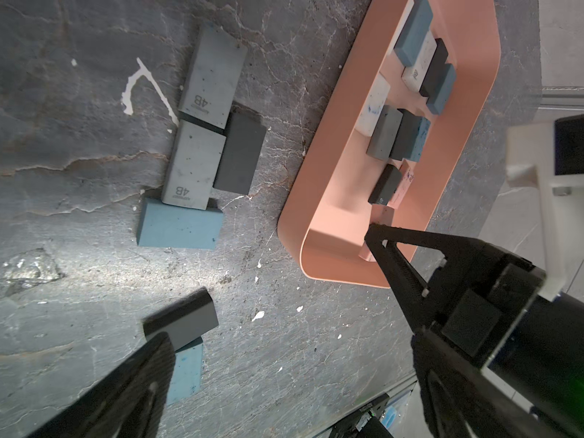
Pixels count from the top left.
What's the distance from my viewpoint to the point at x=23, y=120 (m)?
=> ~0.101 meters
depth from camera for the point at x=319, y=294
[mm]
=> ~271 millimeters
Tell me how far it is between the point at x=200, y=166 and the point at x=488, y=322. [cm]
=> ~16.3 centimeters
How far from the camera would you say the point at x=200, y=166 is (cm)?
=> ~14.1 centimeters
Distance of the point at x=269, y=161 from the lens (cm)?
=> ~17.7 centimeters
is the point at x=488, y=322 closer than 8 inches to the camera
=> Yes
